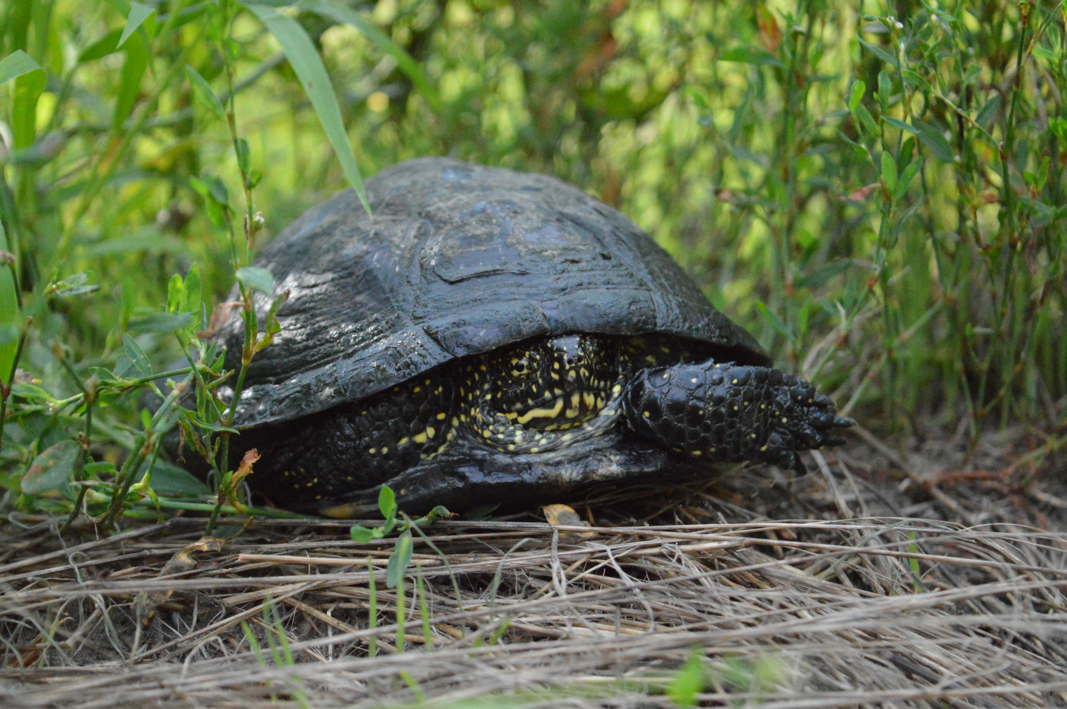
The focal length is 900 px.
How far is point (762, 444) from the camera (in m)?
0.195
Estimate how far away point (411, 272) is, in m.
0.205
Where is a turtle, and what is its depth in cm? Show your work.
Location: (496, 354)
Opposite edges: (223, 332), (850, 422)
Span in pixels = sqrt((850 - 223)^2 + (422 - 332)^2) = 633 px
Real span ≈ 14.0 cm
Depth = focal length * real span / span in pixels = 900 * 14.0 / 633 = 19.9 cm
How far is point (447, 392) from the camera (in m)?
0.200
